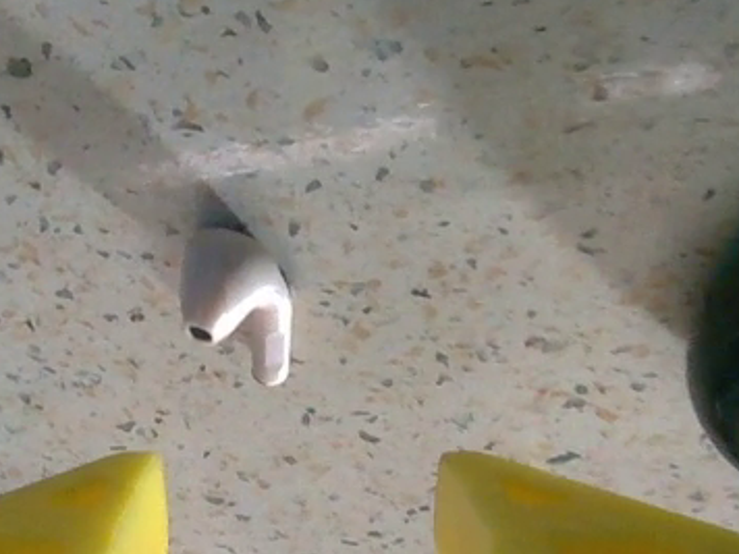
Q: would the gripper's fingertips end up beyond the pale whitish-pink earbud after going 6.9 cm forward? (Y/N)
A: Y
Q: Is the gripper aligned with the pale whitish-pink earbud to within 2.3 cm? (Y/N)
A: Y
